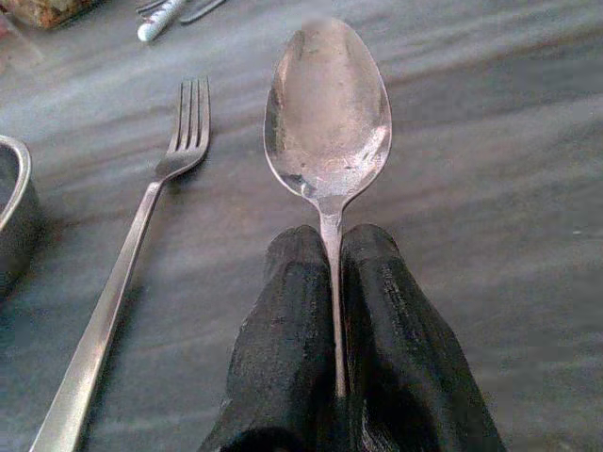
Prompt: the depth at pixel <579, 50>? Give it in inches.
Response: About 5.7 inches from the camera.

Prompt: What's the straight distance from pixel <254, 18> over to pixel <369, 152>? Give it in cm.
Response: That's roughly 18.8 centimetres.

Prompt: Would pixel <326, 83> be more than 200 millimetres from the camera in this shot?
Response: No

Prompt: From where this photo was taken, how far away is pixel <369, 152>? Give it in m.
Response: Somewhere near 0.123 metres.

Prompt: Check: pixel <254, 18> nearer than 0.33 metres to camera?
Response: Yes

